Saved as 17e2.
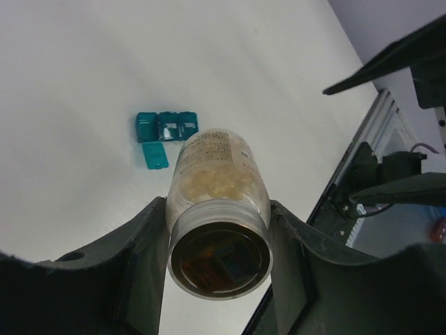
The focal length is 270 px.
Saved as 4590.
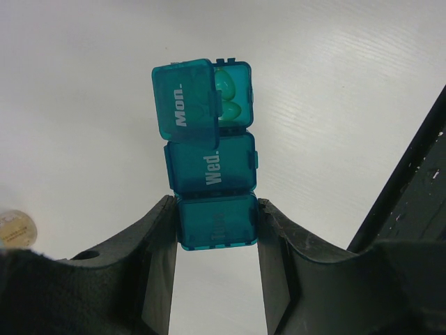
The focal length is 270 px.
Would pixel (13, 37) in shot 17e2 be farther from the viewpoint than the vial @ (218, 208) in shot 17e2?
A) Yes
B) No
A
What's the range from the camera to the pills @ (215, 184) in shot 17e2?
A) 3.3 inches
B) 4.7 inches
B
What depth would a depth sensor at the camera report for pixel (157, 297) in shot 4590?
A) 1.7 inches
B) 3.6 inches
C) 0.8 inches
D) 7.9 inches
B
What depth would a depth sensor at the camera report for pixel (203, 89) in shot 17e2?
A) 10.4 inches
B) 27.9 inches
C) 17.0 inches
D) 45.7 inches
C
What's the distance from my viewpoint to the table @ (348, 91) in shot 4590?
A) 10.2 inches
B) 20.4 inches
A
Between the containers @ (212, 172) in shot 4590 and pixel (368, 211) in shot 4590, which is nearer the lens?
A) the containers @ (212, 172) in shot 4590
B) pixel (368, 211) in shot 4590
A
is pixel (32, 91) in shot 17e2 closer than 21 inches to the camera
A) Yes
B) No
A
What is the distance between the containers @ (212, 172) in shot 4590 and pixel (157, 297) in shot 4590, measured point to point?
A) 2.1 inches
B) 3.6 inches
A
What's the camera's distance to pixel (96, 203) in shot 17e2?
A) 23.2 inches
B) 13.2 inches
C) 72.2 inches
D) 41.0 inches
B
